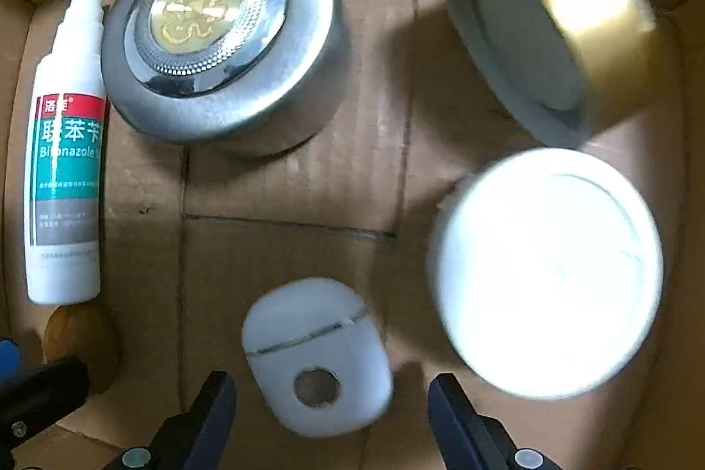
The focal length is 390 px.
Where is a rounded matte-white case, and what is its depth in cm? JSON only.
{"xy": [317, 356], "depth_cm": 13.0}
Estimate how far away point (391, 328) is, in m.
0.127
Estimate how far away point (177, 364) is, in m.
0.141
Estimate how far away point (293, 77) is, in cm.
7.0
